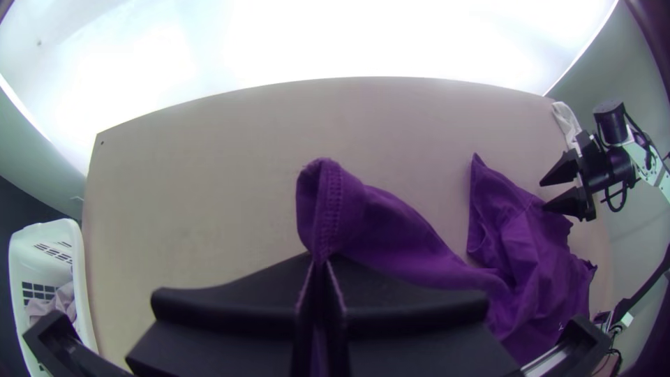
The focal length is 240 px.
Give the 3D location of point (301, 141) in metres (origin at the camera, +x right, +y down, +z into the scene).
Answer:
(-0.019, -0.063, 0.286)

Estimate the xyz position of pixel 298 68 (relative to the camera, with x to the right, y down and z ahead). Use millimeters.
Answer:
(-33, -209, 362)

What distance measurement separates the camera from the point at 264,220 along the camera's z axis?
0.812 feet

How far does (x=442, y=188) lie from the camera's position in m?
0.281

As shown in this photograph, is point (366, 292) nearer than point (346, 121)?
Yes

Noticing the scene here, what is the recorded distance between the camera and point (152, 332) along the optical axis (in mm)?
34

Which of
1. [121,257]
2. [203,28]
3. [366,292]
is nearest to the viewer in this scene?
[366,292]

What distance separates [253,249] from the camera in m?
0.235

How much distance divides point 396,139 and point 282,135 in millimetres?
147

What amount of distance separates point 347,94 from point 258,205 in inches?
7.83

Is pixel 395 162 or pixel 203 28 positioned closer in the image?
pixel 395 162

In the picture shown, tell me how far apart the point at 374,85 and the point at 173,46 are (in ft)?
1.264

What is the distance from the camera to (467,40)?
0.433m

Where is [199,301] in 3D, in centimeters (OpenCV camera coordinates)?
(-2.3, 2.1, 3.9)

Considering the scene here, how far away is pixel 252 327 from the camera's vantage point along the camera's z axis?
1.51 inches

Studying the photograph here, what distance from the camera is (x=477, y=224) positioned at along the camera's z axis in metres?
0.266

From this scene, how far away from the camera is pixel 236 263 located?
0.228 m

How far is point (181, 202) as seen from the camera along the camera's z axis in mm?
245

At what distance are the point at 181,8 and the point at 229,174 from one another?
37.4 cm

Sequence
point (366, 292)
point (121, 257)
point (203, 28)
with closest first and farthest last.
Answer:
point (366, 292) < point (121, 257) < point (203, 28)

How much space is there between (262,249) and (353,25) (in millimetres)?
434

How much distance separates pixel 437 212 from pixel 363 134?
135mm

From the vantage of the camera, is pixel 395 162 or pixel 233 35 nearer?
pixel 395 162
